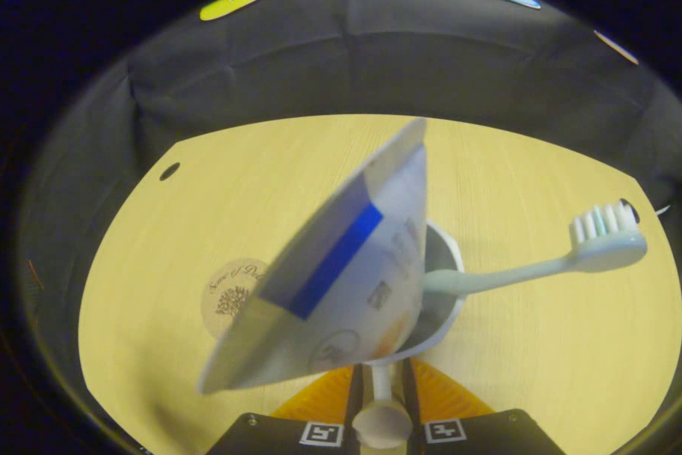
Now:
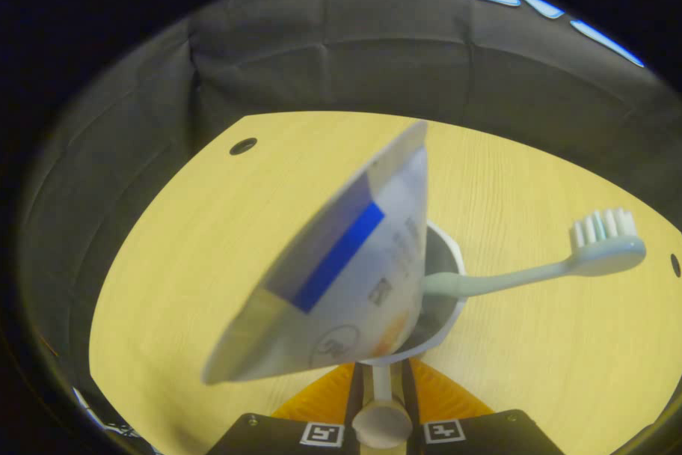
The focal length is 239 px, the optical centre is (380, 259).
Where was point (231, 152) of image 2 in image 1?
[168, 176]
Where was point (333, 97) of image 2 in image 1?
[246, 112]
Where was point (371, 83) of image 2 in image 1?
[272, 93]
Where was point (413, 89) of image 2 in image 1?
[307, 90]
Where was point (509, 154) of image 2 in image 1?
[385, 128]
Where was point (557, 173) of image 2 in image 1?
[442, 135]
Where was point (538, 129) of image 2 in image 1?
[430, 98]
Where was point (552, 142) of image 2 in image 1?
[450, 108]
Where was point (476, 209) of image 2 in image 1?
[325, 185]
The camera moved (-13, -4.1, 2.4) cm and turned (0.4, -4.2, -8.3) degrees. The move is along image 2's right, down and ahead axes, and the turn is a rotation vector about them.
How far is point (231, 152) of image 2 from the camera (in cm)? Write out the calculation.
Same point in image 1: (168, 176)
Lens distortion: too large to triangulate
Depth by eye ≈ 31.9 cm
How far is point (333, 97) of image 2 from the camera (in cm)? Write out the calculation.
Same point in image 1: (246, 112)
Lens distortion: too large to triangulate
Depth by eye ≈ 40.0 cm
